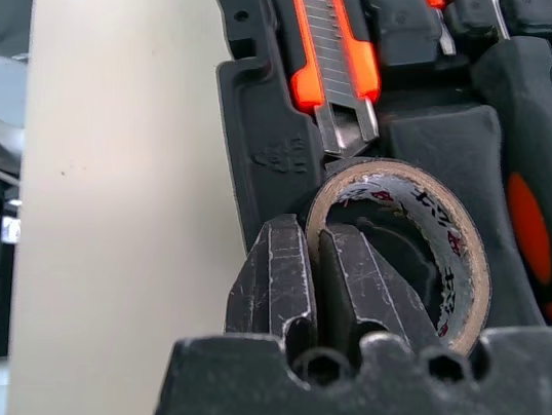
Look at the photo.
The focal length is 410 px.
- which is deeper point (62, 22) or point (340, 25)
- Point (62, 22)
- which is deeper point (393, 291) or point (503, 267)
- Point (503, 267)
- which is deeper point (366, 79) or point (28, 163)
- Point (28, 163)
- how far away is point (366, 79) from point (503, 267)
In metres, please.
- About 0.071 meters
